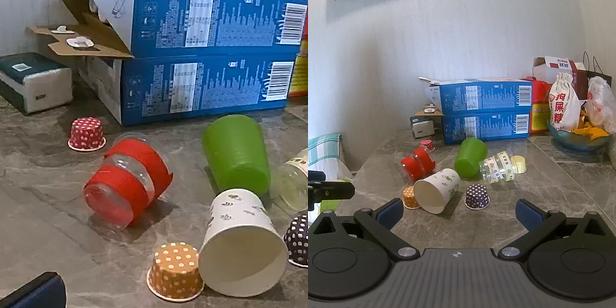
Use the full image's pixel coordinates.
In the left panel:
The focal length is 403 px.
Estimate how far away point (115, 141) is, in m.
0.52
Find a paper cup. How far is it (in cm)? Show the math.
Location: (242, 243)
Endpoints: (204, 234), (287, 254)
Size in the image = √((287 − 204)² + (254 − 234)²) = 85 px
Real size ≈ 6.6 cm
Depth = focal length × real size ÷ size in the image = 403 × 6.6 ÷ 85 = 31.3 cm
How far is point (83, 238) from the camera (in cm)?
36.1
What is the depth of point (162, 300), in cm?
30.9
